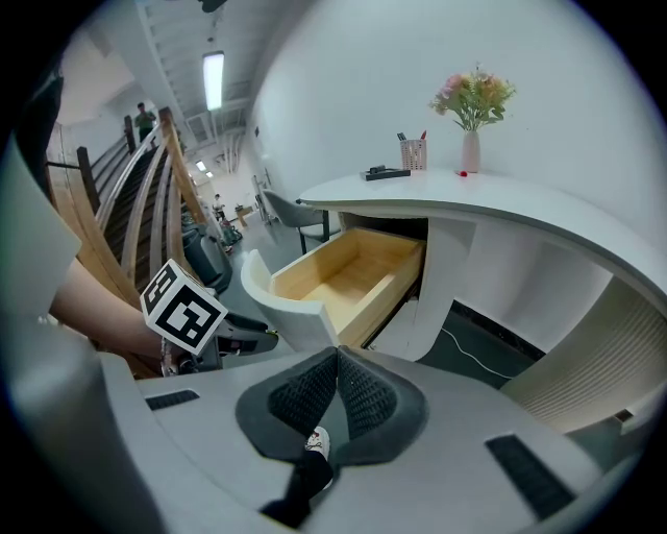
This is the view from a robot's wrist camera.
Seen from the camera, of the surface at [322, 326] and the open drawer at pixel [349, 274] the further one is the open drawer at pixel [349, 274].
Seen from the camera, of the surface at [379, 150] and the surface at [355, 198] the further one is the surface at [379, 150].
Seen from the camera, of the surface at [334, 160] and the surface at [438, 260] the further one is the surface at [334, 160].
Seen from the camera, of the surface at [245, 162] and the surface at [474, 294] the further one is the surface at [245, 162].
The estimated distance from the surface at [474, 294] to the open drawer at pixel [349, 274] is 0.724 m.
